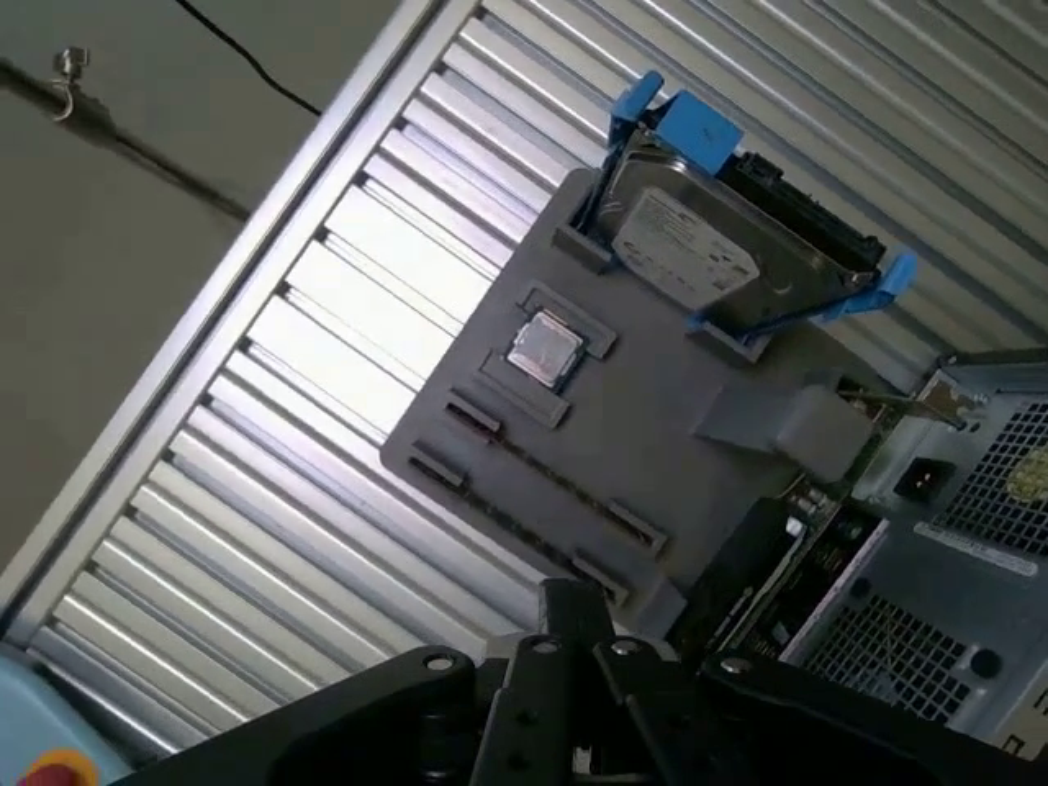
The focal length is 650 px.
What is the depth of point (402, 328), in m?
0.374
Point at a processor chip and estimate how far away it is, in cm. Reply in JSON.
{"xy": [544, 351], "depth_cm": 35.7}
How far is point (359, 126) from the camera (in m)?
0.376
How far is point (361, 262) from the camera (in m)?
0.375
